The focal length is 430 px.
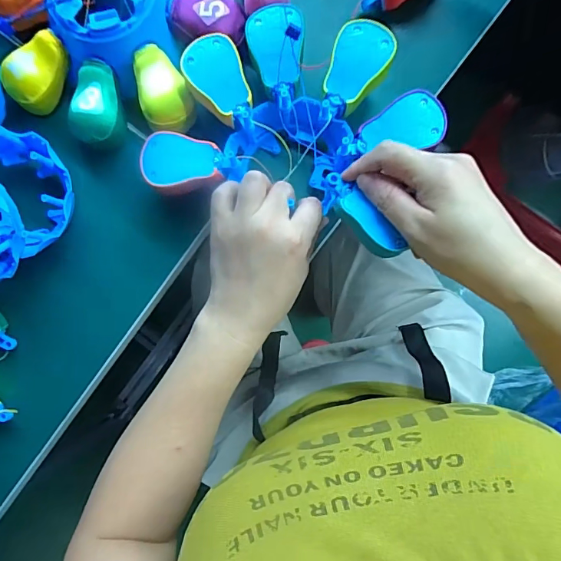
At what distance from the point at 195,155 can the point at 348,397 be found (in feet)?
0.88

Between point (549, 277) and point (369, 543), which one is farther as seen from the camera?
point (549, 277)

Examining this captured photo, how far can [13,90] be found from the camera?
0.38 metres

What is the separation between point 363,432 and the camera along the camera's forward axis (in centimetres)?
27.6

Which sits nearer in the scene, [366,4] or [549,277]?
[549,277]

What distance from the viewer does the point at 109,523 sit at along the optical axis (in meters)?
0.29

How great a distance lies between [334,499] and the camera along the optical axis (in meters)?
0.23

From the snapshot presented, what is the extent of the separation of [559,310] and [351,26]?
265 millimetres

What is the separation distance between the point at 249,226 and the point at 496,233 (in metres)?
0.17

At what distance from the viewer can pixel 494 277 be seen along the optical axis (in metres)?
0.29

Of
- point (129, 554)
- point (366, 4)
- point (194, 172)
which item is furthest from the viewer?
point (366, 4)

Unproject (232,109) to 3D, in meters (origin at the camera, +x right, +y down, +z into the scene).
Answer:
(-0.042, -0.138, 0.371)

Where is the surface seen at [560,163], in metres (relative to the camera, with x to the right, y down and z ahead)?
(0.496, -0.201, 0.836)

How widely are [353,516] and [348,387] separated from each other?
0.716ft

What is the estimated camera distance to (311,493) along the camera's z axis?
0.24 meters

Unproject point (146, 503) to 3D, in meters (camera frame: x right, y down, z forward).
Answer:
(-0.102, 0.169, 0.300)

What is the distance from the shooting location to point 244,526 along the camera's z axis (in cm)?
23.0

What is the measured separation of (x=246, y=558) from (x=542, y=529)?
14.5 centimetres

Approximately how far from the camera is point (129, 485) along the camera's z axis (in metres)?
0.30

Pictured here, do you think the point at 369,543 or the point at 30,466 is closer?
the point at 369,543

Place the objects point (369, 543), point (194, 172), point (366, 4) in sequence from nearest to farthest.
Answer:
point (369, 543) < point (194, 172) < point (366, 4)

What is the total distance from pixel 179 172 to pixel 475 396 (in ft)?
1.22

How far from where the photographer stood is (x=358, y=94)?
1.205 ft
